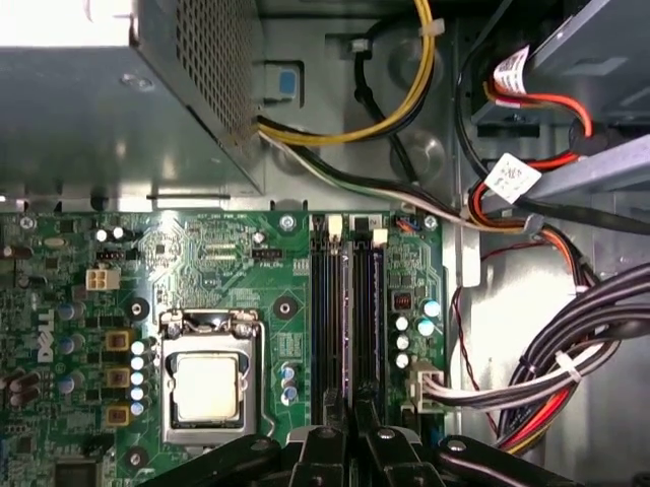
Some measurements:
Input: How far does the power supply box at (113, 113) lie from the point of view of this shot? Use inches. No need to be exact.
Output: 4 in
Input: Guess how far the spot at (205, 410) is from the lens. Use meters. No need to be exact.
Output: 0.20 m
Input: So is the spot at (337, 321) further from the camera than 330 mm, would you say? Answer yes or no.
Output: no
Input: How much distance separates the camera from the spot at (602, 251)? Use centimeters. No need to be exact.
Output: 16 cm
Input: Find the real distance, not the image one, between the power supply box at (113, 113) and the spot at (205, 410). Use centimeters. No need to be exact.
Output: 15 cm
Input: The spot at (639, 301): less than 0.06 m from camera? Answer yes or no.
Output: no
